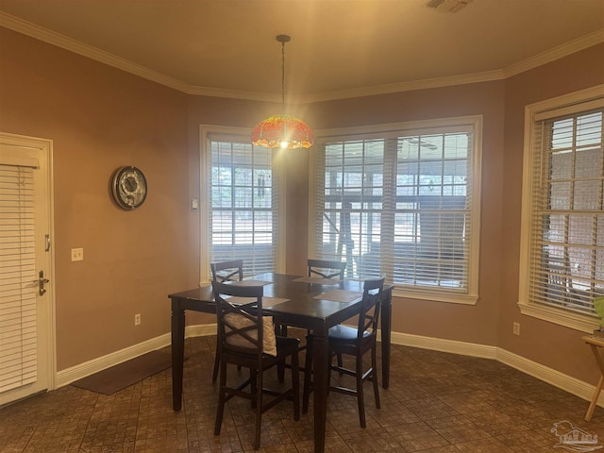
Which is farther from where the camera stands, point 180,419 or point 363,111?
point 363,111

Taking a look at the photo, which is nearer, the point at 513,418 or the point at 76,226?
the point at 513,418

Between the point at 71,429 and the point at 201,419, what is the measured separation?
848mm

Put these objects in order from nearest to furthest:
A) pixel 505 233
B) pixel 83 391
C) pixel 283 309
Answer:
pixel 283 309 < pixel 83 391 < pixel 505 233

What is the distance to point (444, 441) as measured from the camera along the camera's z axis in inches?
98.1

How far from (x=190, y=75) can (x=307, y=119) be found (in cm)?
144

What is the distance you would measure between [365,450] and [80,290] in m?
2.66

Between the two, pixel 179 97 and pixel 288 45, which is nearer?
pixel 288 45

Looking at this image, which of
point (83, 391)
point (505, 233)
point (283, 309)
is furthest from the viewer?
point (505, 233)

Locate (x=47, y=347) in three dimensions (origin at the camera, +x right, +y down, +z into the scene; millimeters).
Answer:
(-2060, 982, 3137)

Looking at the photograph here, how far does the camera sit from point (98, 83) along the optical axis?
3488 mm

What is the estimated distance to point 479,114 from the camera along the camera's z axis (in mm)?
3906

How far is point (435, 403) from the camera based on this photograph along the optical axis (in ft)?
9.80

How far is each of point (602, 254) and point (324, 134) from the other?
2960mm

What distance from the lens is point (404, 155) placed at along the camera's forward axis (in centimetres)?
428

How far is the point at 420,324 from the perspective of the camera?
4.26 metres

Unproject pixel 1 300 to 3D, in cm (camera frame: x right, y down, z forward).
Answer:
(-221, 54, 284)

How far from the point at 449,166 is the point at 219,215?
2.65 metres

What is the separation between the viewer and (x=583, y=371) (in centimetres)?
313

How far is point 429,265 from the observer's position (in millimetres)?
4203

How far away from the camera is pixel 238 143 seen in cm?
463

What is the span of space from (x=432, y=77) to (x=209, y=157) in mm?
2589

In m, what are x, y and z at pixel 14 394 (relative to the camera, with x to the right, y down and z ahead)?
(-2.18, 1.28, 2.93)
